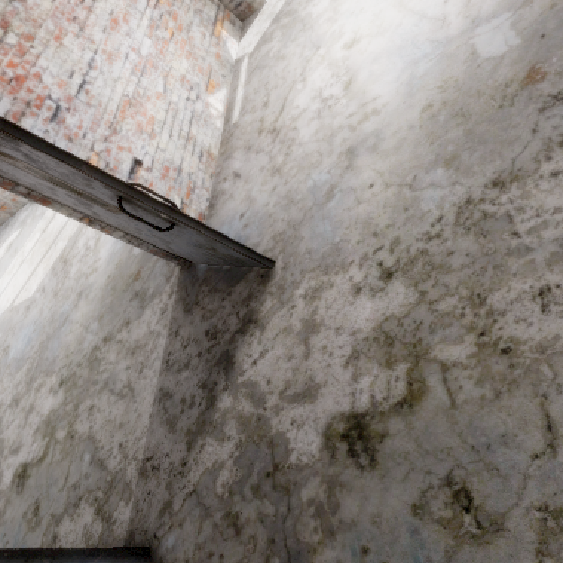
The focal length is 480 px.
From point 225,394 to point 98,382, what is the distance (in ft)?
6.98

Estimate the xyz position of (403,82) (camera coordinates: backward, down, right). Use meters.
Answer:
(-3.56, -1.60, 0.98)

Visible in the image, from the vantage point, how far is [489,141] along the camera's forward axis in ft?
9.13

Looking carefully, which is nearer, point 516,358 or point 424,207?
point 516,358

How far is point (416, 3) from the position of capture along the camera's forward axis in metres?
3.79

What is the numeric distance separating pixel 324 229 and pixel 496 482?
2.04 metres

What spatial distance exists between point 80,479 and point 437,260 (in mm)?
3911

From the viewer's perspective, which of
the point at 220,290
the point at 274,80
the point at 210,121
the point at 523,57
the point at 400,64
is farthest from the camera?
the point at 210,121

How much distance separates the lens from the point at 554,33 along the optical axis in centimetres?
269

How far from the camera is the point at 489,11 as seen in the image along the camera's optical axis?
315cm

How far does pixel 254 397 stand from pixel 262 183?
1998 mm

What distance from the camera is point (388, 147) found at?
3.42 m

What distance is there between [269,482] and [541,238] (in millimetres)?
2180

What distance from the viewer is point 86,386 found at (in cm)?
547

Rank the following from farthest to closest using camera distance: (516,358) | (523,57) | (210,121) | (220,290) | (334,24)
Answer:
(210,121), (334,24), (220,290), (523,57), (516,358)

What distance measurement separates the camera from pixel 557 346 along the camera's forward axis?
7.05ft

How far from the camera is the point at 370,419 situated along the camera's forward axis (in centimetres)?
277

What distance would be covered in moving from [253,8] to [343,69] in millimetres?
2848

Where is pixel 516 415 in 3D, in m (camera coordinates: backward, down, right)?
(-2.20, 0.61, 1.10)

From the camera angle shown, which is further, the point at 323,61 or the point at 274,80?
the point at 274,80

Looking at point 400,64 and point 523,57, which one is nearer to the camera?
point 523,57

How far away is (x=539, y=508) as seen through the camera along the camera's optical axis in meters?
2.02

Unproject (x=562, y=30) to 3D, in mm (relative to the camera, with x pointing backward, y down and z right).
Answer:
(-2658, -1576, 1764)
